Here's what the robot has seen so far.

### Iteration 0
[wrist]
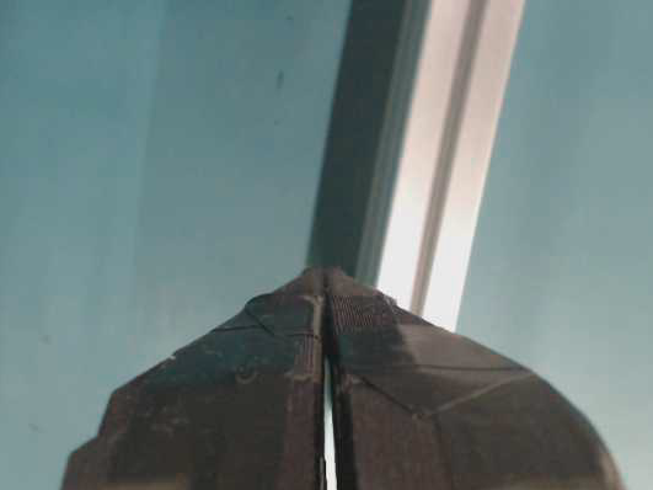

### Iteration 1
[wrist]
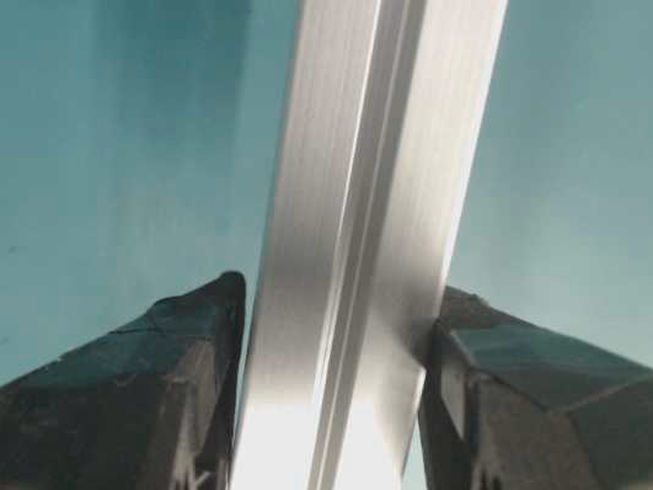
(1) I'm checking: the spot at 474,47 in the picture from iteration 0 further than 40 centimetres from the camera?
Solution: No
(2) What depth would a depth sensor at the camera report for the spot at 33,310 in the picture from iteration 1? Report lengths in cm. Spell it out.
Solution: Thirty-one centimetres
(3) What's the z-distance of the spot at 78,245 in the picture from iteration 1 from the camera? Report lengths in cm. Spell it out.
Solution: Thirty centimetres
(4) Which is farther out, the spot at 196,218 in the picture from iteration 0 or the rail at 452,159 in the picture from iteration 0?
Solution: The spot at 196,218 in the picture from iteration 0
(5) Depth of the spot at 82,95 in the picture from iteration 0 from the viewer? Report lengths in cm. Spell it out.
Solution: Thirty-one centimetres
